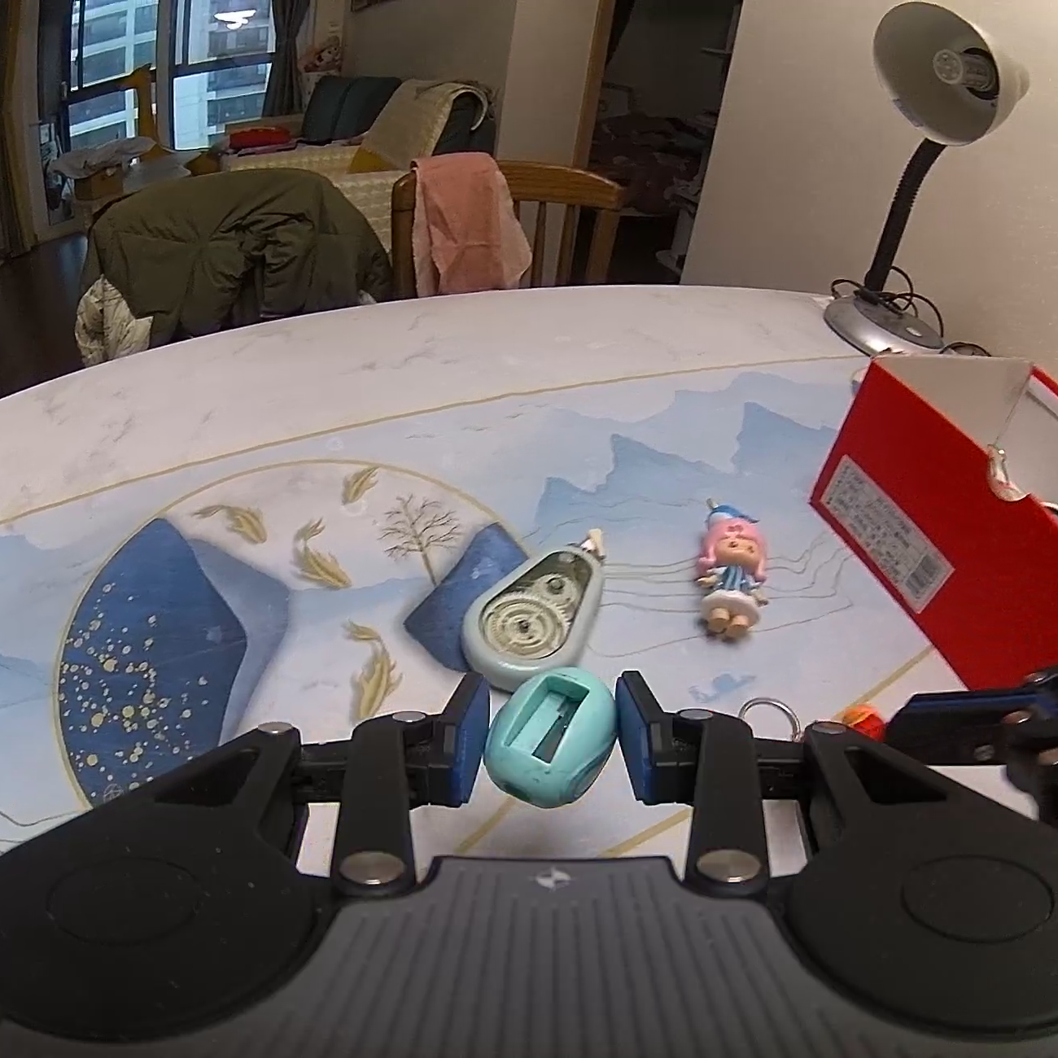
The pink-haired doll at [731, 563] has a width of 3.3cm.
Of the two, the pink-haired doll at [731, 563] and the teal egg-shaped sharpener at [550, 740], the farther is the pink-haired doll.
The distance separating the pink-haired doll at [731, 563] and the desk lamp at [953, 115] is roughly 48.6cm.
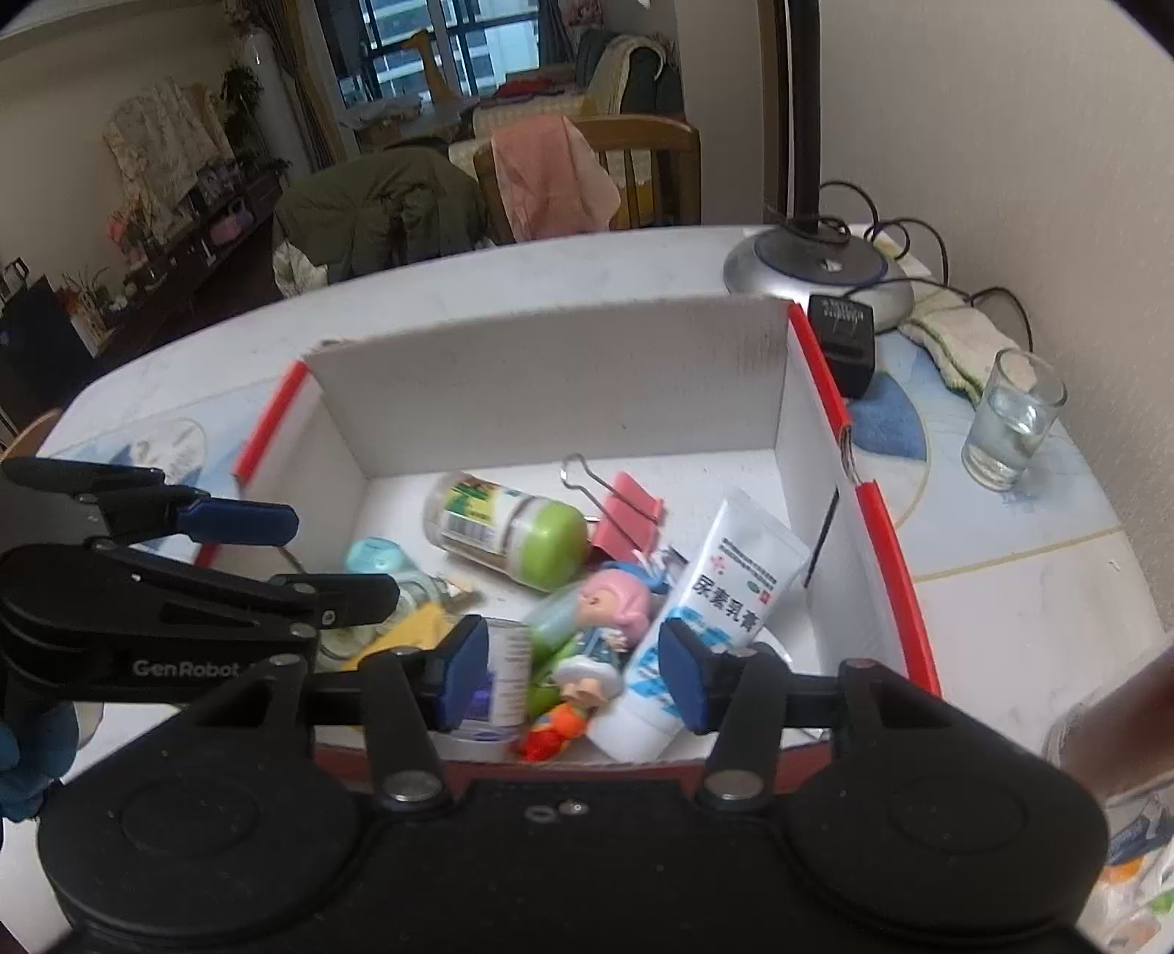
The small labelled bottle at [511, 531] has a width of 4.0cm.
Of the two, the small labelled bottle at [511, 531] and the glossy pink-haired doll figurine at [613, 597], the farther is the small labelled bottle.
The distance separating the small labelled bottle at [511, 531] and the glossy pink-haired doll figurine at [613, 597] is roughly 6.4cm.
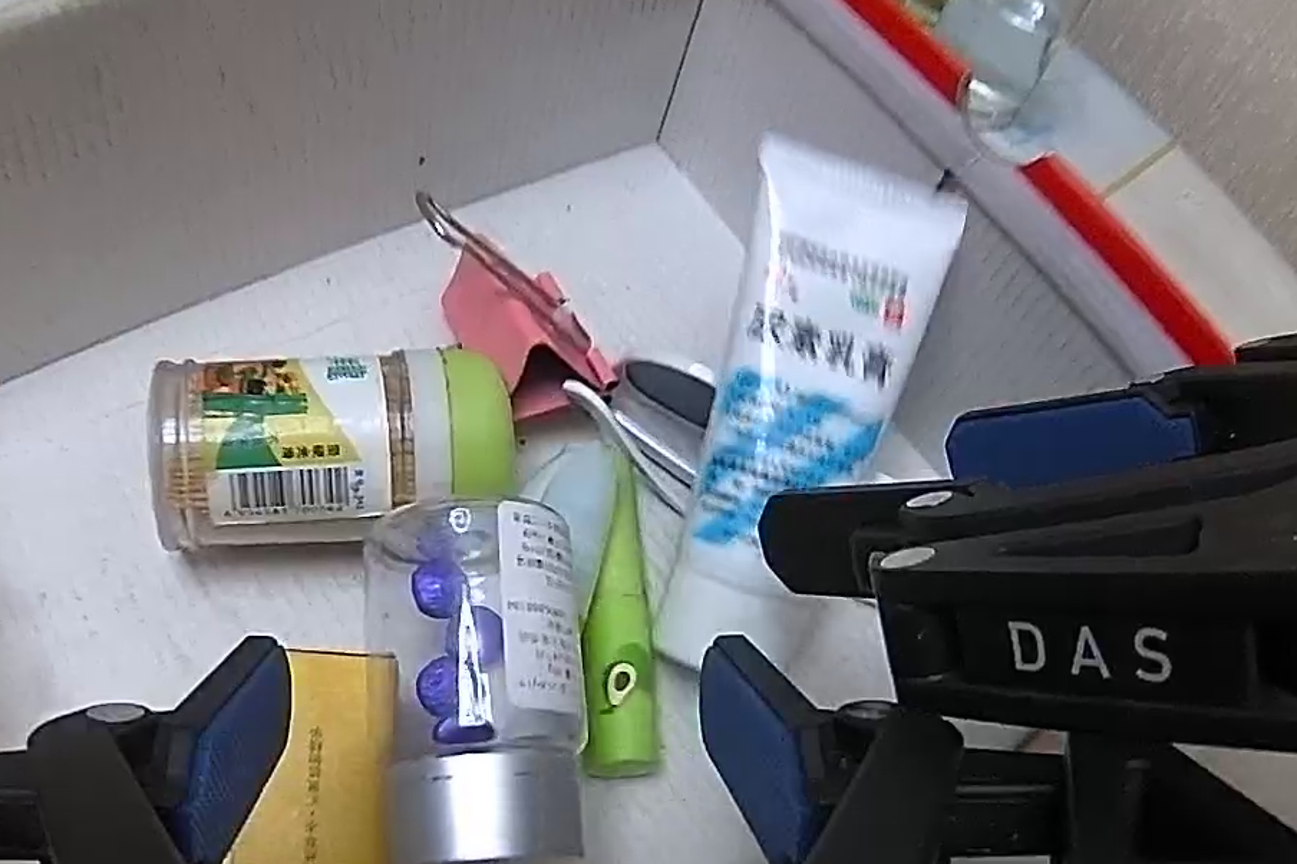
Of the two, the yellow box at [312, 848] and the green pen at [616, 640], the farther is the green pen.
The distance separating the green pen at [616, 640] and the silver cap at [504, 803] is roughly 7.0cm.
